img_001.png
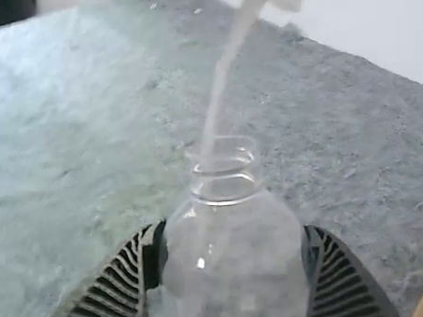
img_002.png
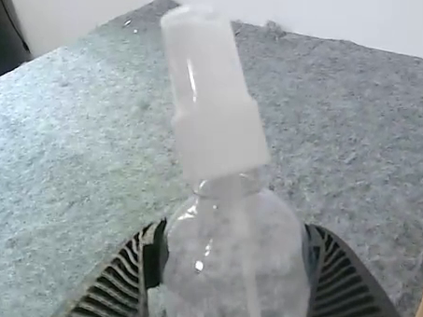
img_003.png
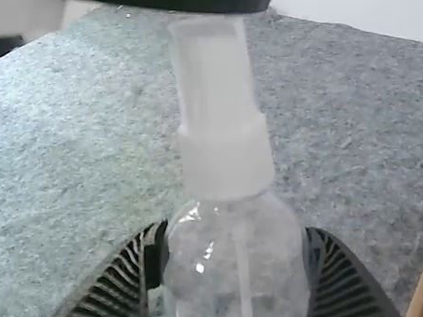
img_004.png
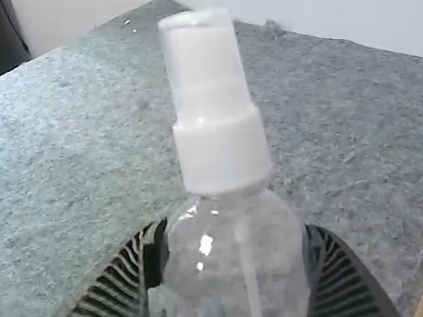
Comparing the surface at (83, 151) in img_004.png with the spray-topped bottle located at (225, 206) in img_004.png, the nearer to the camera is the spray-topped bottle located at (225, 206) in img_004.png.
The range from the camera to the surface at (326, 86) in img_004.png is 454 millimetres.
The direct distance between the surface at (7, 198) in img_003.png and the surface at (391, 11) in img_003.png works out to 416 millimetres.
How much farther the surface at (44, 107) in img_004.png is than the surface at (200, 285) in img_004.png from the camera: 386 millimetres.
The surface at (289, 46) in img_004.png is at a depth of 530 millimetres.
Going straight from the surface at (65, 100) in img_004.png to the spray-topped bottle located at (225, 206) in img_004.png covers 437 millimetres.
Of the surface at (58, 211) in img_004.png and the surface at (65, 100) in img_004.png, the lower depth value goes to the surface at (58, 211) in img_004.png.
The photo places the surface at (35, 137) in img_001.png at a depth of 395 millimetres.
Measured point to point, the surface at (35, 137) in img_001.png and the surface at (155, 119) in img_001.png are 107 millimetres apart.
